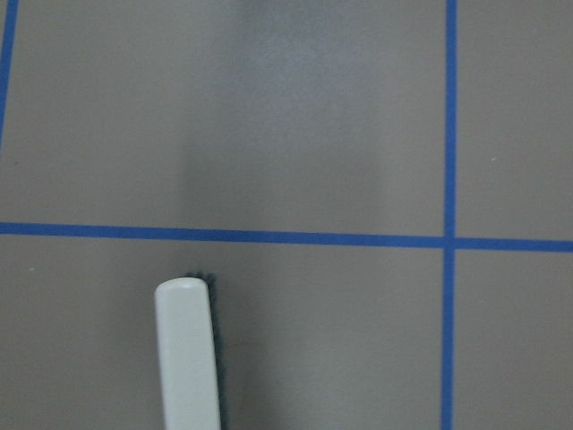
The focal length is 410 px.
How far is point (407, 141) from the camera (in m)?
0.362
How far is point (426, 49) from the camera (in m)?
0.368
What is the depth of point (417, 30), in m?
0.369
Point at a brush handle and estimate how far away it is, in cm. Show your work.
Pixel: (188, 369)
Endpoints: (159, 357), (213, 352)
Size in pixels = sqrt((213 - 159)**2 + (357 - 352)**2) = 54 px
Physical size ~ 3.8 cm
Distance = focal length * physical size / size in pixels = 410 * 3.8 / 54 = 28.9 cm
